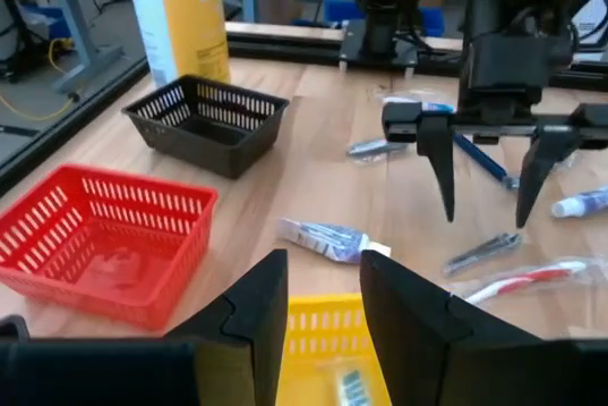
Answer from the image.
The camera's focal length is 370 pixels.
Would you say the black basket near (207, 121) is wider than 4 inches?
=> Yes.
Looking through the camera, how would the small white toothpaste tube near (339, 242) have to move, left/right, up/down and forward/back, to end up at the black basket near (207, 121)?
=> Left 5.9 inches / up 5.5 inches / forward 6.6 inches.
